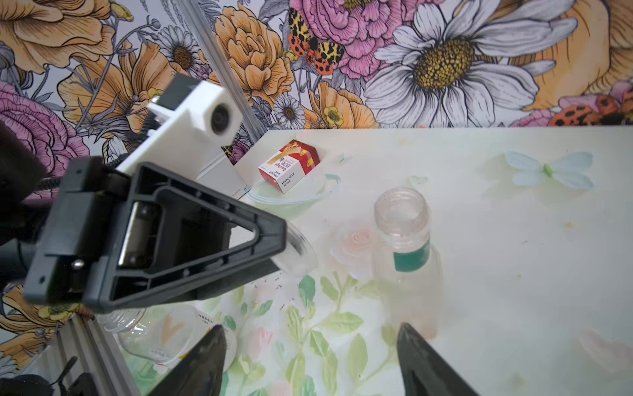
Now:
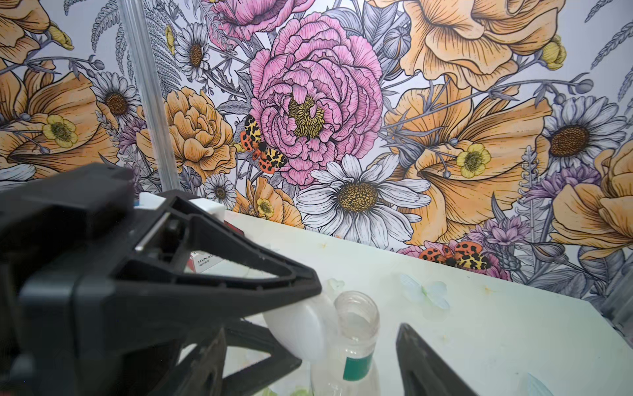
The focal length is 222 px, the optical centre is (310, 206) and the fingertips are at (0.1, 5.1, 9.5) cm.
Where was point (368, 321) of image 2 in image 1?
[412, 217]
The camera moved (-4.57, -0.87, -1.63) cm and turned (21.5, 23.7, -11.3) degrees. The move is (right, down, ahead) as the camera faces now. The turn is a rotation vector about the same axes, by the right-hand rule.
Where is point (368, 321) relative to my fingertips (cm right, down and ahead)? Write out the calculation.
Same point in image 1: (412, 217)
Lens distortion: small
Without the rotation = (412, 217) rotated by (-21.5, -23.7, 11.3) degrees = (306, 313)
Parallax in x = 306 - 368 = -62 px
Pixels from centre = 306 - 310 = -4 px
Depth = (focal length * move right - pixels from centre * move ahead) / parallax = (222 * (-4.57) - (-4) * (-1.63)) / (-62) = (-1014.54 - 6.52) / (-62) = -1021.06 / (-62) = 16.5 cm
Right of the camera ~ 4.3 cm
Down from the camera ~ 8.0 cm
From the fingertips = (right, down, depth) - fingertips = (4.3, 8.0, 16.5) - (0.1, 5.1, 9.5) = (4.2, 2.9, 7.0) cm
Would the fingertips close on that exact spot? no
